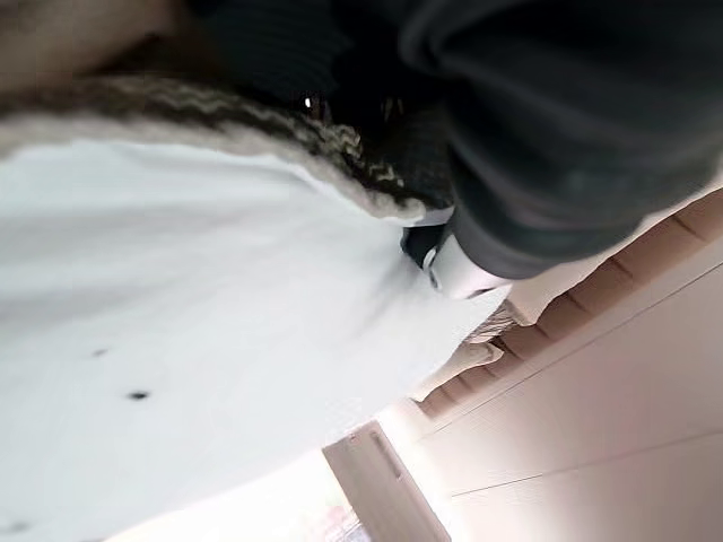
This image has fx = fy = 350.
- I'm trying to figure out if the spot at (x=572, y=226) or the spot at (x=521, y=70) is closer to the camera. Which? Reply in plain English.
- From the camera's viewpoint, the closer of the spot at (x=572, y=226) and the spot at (x=521, y=70) is the spot at (x=521, y=70).
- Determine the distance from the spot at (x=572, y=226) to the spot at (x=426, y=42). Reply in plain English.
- The spot at (x=426, y=42) lies at a distance from the spot at (x=572, y=226) of about 0.056 m.
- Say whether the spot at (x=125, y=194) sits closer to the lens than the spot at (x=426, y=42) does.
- no
